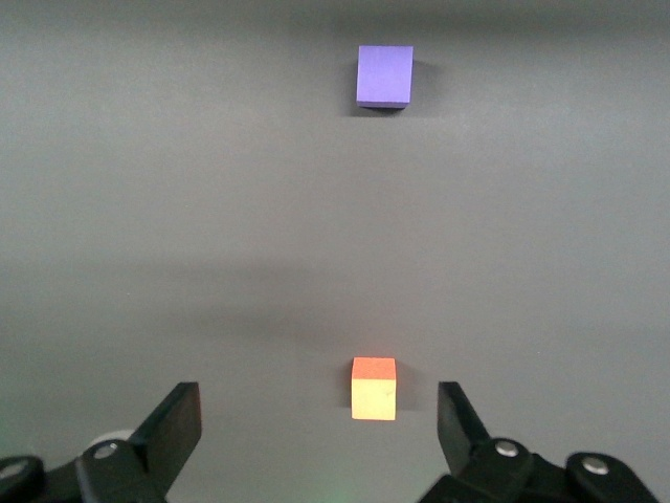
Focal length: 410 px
Looking through the camera, the surface at 618,302 is about 54.8 centimetres away.
From the viewpoint of this photo, the surface at 638,380 is 57.1 centimetres away.
The z-distance from the camera to the surface at 176,254 is 59.5 centimetres.
In this image, the depth of the surface at 631,255 is roughly 53.3 centimetres.
In camera coordinates, the surface at 268,156 has a depth of 55.0 centimetres.
Relative to the camera, the surface at 106,276 sits at a depth of 61.4 centimetres.
